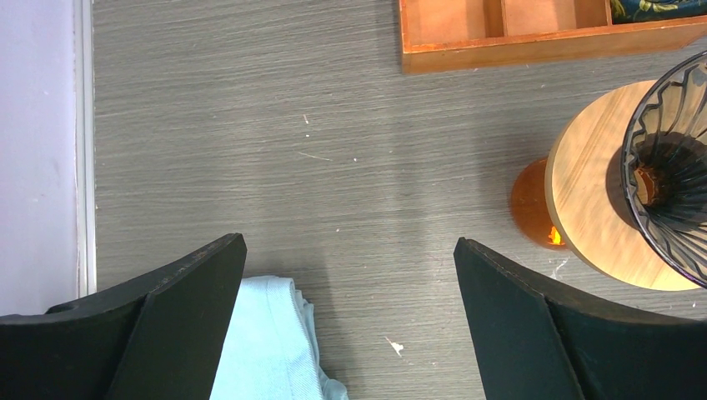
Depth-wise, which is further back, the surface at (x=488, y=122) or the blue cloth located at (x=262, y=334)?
surface at (x=488, y=122)
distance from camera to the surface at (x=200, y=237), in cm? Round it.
38
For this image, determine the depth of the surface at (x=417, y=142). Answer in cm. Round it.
36
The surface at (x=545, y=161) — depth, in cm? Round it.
34
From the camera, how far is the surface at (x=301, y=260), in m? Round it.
0.36
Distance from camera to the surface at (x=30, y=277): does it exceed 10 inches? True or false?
True.
